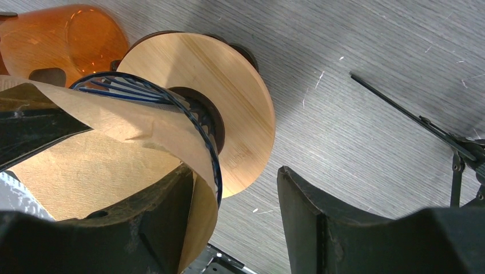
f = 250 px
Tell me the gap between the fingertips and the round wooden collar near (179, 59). 75 mm
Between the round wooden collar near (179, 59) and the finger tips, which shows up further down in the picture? The finger tips
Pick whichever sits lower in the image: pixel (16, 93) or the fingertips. The fingertips
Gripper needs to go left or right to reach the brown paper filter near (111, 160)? Left
